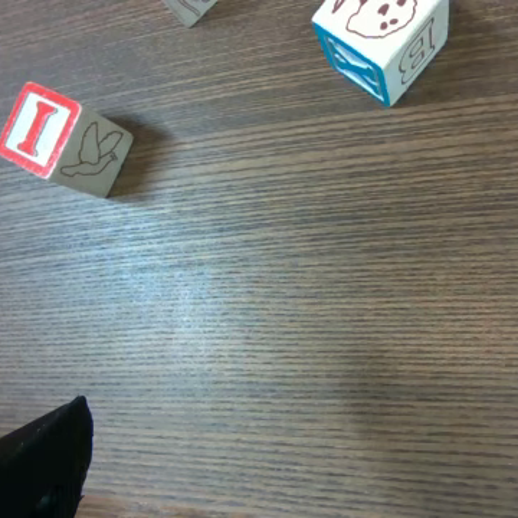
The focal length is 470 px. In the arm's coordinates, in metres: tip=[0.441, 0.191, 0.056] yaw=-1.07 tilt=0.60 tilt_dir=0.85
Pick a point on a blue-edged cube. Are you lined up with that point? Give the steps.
Blue-edged cube: at (380, 35)
Where the gripper would land if lowered vertically: (361, 386)
Gap right in the picture: about 0.012 m
Gap up in the picture: about 0.105 m
Picture right, in the arm's axes = (cos(yaw), sin(yaw)) = (cos(-1.07), sin(-1.07)) = (0.480, -0.877)
Picture up, in the arm's axes = (-sin(yaw), cos(yaw)) = (0.877, 0.480)
Move = gap right * picture right + gap up * picture up = 0.012 * (0.480, -0.877) + 0.105 * (0.877, 0.480) = (0.098, 0.040) m
New position = tip + move = (0.441, 0.191) + (0.098, 0.040) = (0.539, 0.231) m
Distance to move = sqrt(0.098^2 + 0.040^2) = 0.106 m
Lined up (within 0.02 m)? 0.106 >= 0.02, so no
